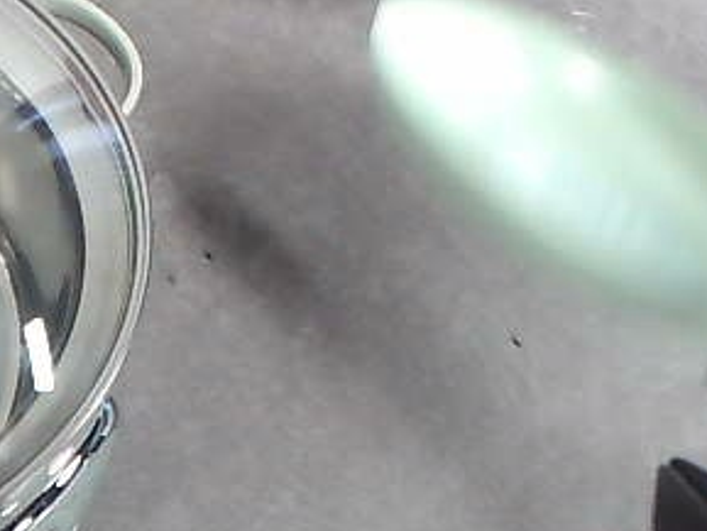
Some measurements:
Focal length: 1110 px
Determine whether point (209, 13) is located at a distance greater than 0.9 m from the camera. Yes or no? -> No.
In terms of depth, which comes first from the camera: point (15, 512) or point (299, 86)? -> Point (15, 512).
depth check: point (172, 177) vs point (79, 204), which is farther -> Point (172, 177).
